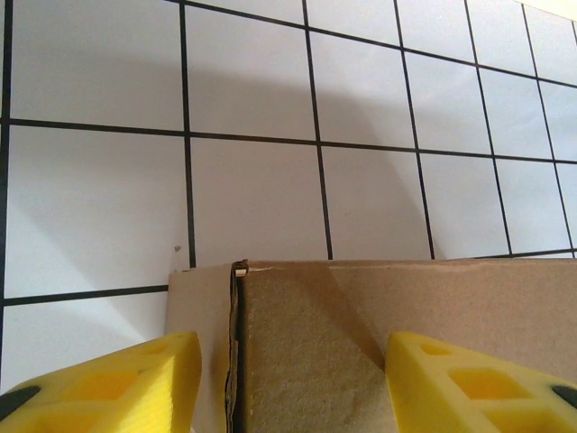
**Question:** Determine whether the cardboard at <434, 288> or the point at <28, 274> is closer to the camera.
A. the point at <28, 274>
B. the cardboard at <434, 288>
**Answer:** B

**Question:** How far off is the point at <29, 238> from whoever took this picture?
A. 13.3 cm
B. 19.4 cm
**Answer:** B

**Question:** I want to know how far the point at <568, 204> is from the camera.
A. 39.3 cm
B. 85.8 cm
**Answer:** A

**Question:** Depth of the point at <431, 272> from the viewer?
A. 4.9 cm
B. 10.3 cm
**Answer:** B

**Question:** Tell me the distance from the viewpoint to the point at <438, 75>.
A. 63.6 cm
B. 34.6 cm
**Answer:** B

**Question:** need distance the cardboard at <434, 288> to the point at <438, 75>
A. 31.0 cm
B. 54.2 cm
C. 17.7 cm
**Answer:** A

